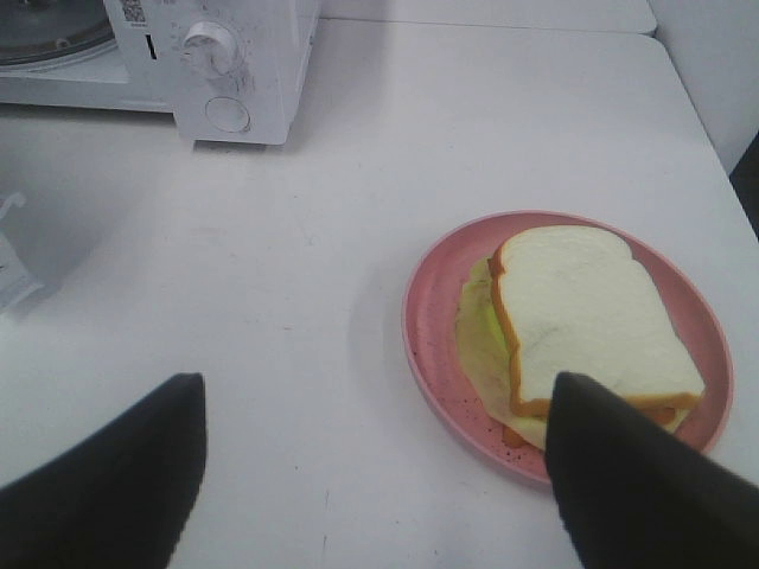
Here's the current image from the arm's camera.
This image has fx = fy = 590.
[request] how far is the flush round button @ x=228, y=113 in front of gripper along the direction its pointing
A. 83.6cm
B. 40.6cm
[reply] B
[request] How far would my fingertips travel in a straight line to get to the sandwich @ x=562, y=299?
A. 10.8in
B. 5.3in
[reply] A
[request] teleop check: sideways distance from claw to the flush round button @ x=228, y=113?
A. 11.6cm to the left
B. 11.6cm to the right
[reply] A
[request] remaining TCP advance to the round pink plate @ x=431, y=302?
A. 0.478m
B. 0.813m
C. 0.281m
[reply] C
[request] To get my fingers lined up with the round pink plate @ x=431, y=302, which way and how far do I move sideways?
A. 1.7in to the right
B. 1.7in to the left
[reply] A
